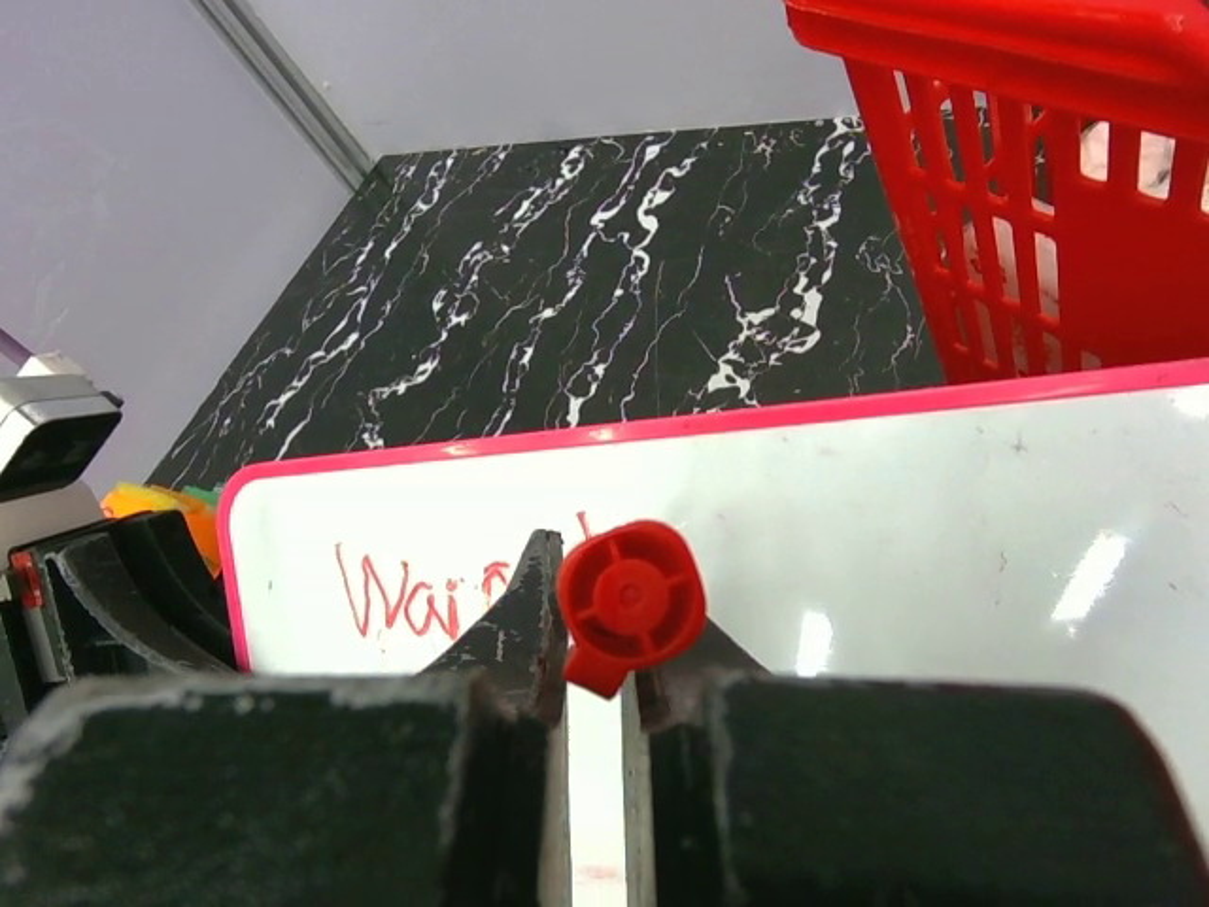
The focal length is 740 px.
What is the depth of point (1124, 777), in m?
0.034
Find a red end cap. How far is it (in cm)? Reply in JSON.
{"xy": [631, 594], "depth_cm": 7.5}
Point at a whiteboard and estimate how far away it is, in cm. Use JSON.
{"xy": [1005, 533], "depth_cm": 17.9}
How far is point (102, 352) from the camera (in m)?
0.632
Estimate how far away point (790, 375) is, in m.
0.436
